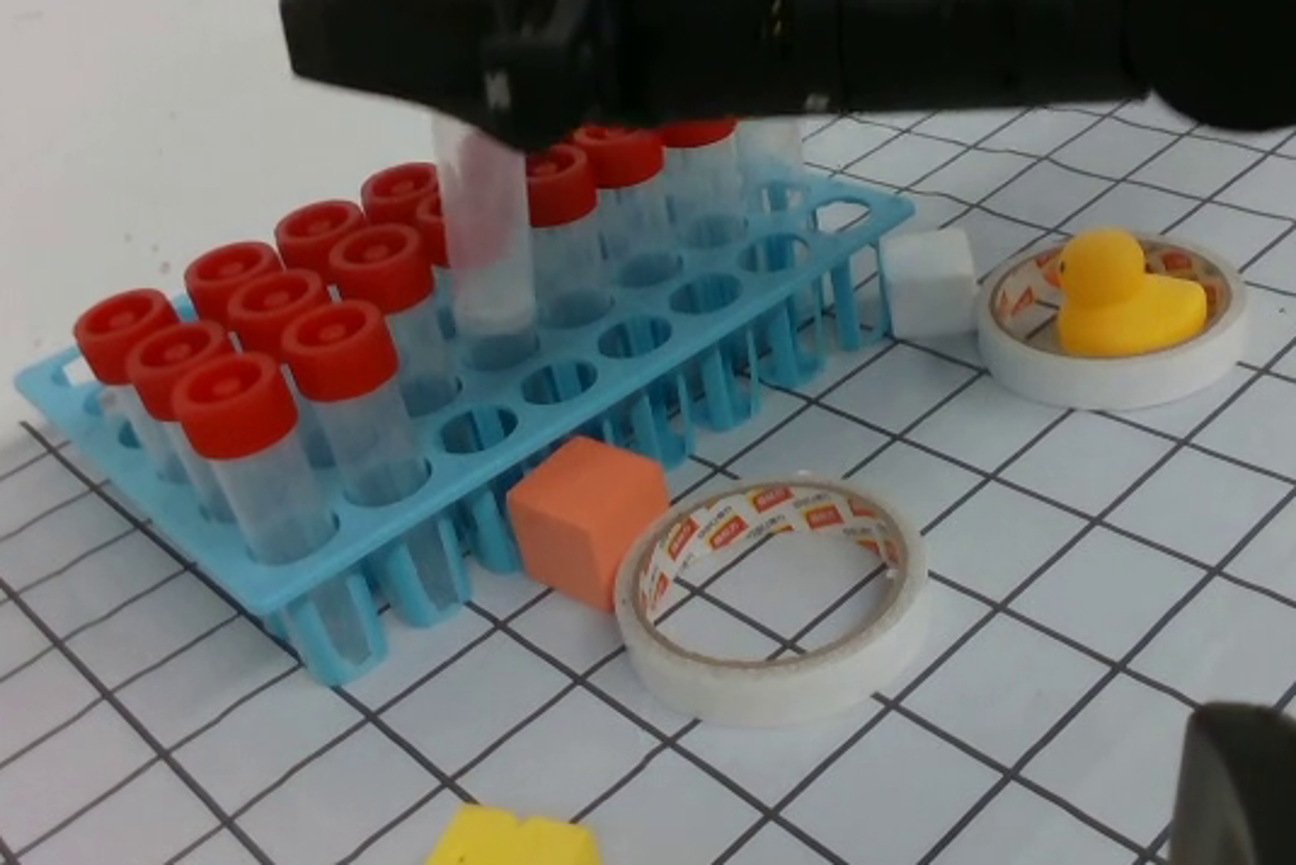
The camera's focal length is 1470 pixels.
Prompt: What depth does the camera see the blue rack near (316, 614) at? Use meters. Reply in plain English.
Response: The distance from the camera to the blue rack near (316, 614) is 0.425 metres.

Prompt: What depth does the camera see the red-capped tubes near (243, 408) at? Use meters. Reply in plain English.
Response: The distance from the camera to the red-capped tubes near (243, 408) is 0.383 metres.

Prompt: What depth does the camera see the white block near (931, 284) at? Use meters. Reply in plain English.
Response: The distance from the camera to the white block near (931, 284) is 0.543 metres.

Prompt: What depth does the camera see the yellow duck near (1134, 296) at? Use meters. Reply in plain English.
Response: The distance from the camera to the yellow duck near (1134, 296) is 0.506 metres.

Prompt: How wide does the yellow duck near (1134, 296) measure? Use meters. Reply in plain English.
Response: For the yellow duck near (1134, 296), the width is 0.050 metres.

